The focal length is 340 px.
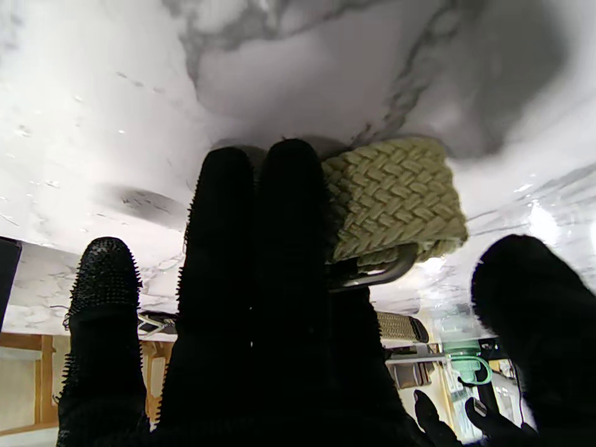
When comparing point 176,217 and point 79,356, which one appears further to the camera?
point 176,217

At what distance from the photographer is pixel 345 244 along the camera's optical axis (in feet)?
0.284

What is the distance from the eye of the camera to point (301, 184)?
7.6 cm

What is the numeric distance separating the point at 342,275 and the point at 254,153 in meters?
0.046

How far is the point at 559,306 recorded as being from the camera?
0.213 ft

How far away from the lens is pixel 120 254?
0.353 feet

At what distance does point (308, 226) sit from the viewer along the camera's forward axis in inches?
2.85

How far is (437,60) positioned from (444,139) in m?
0.029

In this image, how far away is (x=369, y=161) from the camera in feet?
0.292

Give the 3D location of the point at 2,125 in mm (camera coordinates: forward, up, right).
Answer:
(86, 27, -81)

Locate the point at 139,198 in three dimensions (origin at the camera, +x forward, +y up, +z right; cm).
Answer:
(12.7, 1.0, -6.1)

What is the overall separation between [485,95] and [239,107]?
0.067m

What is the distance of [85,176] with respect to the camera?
11.1 cm

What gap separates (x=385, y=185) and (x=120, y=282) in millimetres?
85

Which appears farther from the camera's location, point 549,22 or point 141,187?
point 141,187

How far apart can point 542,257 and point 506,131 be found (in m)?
0.055

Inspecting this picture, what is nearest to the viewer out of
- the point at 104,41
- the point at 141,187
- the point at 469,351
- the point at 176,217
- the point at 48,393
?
the point at 104,41

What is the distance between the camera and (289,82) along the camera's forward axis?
8.4 centimetres

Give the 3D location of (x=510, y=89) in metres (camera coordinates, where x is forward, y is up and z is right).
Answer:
(0.094, 0.036, 0.056)

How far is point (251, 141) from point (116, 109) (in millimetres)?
37

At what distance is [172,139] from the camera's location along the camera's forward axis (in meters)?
0.099

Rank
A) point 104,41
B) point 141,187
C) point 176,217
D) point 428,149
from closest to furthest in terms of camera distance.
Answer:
1. point 104,41
2. point 428,149
3. point 141,187
4. point 176,217

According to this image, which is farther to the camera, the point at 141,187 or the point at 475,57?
the point at 141,187
